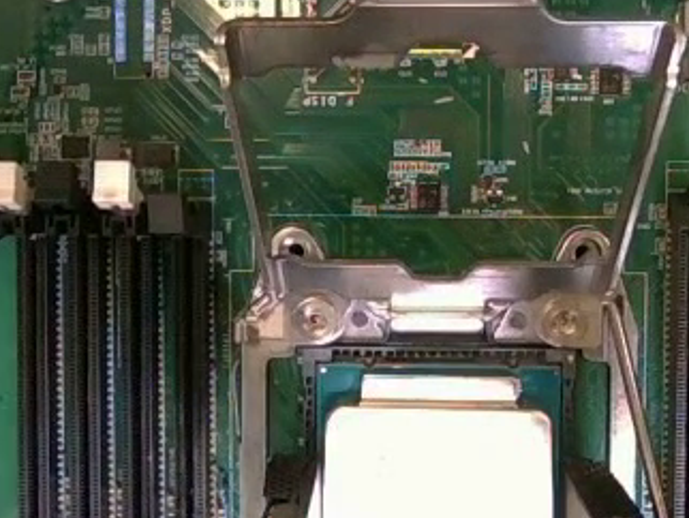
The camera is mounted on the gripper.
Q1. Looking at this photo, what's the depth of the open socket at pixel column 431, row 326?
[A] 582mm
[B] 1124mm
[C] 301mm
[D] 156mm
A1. [D]

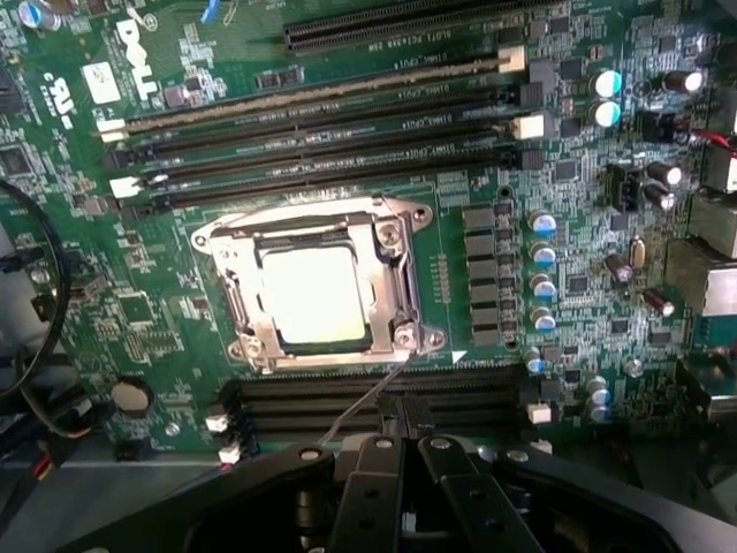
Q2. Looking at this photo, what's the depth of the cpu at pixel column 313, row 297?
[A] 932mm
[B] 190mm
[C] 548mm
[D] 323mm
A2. [B]

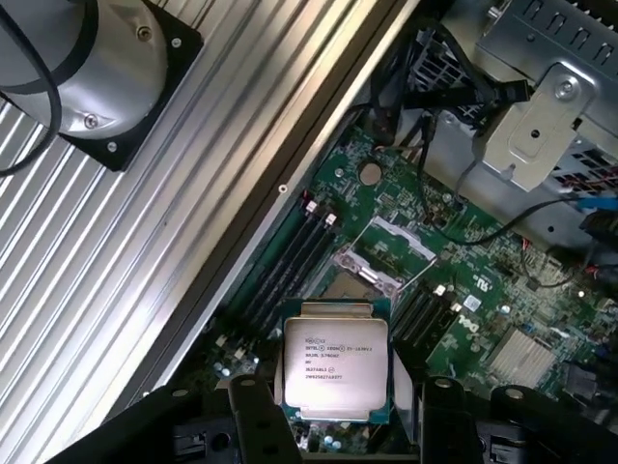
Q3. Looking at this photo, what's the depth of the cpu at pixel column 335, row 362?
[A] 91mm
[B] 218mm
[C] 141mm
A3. [C]

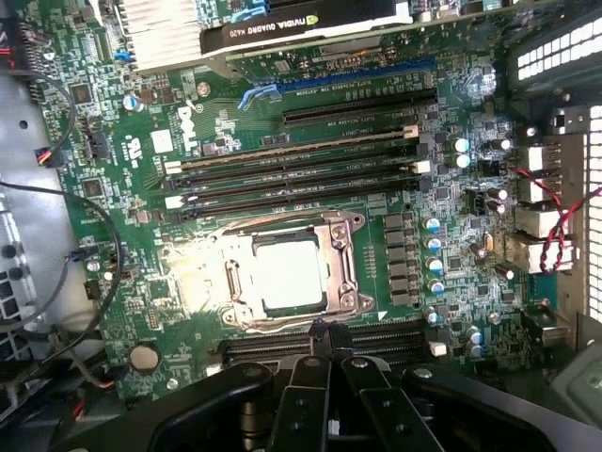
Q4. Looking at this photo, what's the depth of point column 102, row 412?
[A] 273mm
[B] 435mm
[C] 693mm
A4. [A]

